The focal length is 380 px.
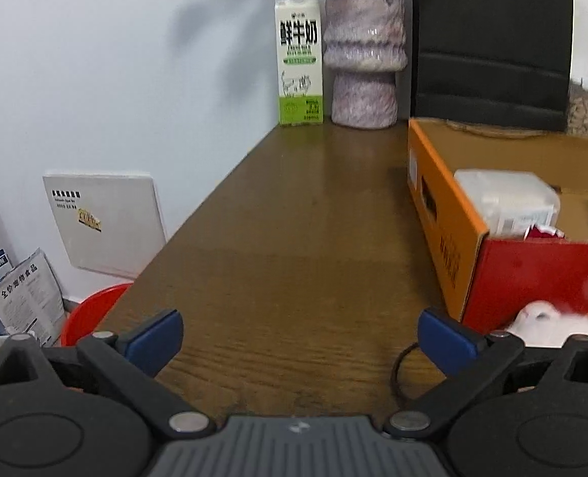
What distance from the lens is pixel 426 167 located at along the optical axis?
275 mm

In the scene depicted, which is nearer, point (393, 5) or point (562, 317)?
point (562, 317)

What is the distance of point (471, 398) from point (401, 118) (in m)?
0.635

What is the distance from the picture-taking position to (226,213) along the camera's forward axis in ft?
1.162

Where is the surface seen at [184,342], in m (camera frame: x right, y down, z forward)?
(-0.066, 0.063, 0.216)

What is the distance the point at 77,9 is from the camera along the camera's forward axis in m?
0.671

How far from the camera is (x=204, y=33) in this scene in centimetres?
65.9

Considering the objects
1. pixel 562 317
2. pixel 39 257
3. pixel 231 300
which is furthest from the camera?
pixel 39 257

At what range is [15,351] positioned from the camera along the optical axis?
76 mm

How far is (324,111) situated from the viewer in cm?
64.0

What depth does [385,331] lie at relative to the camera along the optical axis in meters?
0.217

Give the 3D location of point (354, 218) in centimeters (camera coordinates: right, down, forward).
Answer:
(5.4, -1.8, 33.5)

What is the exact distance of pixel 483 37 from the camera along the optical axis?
45.8 centimetres

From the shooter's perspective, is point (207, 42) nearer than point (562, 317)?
No

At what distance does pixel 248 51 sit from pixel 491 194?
1.851 ft

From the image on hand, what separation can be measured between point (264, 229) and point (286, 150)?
0.207 meters

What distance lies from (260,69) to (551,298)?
65.4cm
